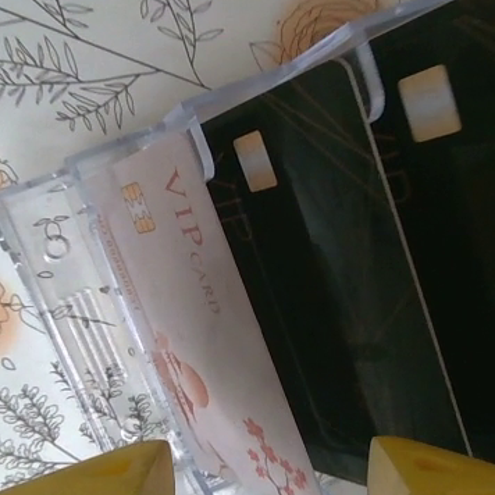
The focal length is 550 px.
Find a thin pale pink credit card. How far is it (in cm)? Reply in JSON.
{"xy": [188, 260], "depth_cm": 11.4}
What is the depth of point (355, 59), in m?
0.09
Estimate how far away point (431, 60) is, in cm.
8.6
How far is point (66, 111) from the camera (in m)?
0.16
